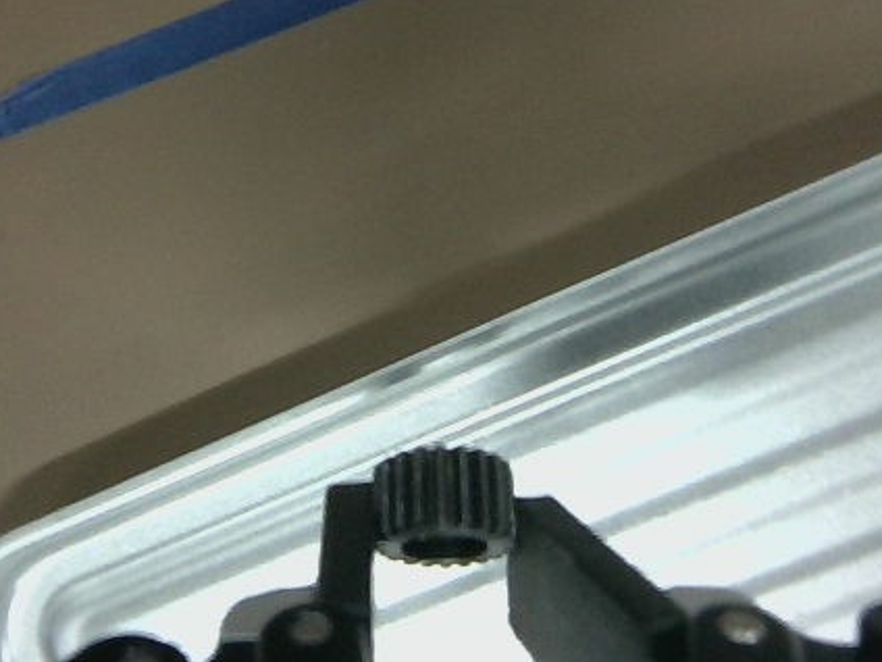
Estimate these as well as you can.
Query: Tell me if the small black toothed bearing gear seen at column 442, row 498 would slide into a 4 cm opening without touching the sides.
[A] No [B] Yes
Result: [B]
Query: Which of these two is further from the camera: the small black toothed bearing gear seen at column 442, row 498, the ribbed silver metal tray seen at column 783, row 406?
[A] the ribbed silver metal tray [B] the small black toothed bearing gear
Result: [A]
